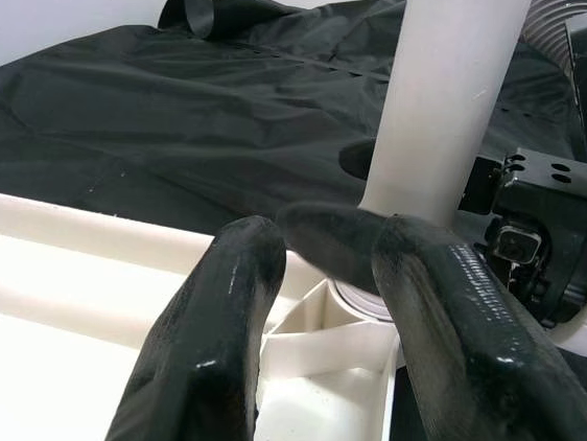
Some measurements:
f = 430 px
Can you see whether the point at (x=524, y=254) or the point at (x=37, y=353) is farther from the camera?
the point at (x=37, y=353)
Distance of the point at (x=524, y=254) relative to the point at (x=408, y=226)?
approx. 91 millimeters
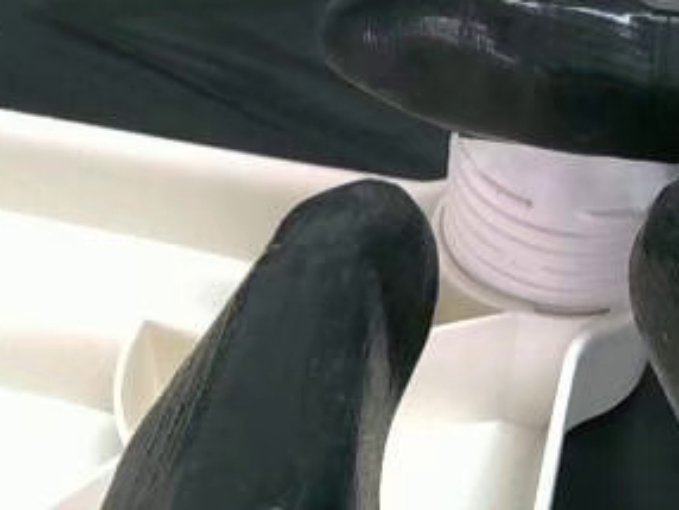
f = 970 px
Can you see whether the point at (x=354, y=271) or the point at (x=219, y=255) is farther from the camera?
the point at (x=219, y=255)
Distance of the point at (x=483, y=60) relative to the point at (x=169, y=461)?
approx. 96 millimeters
